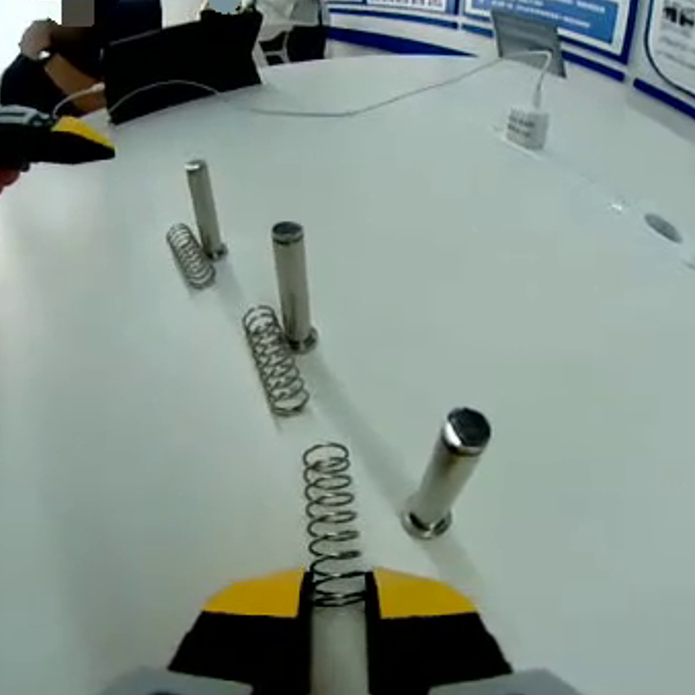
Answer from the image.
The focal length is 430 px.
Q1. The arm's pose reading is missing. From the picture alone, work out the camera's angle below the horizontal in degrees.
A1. 47

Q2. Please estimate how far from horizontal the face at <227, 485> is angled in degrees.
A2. 0

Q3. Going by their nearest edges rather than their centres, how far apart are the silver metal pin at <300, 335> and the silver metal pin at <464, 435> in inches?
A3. 3.2

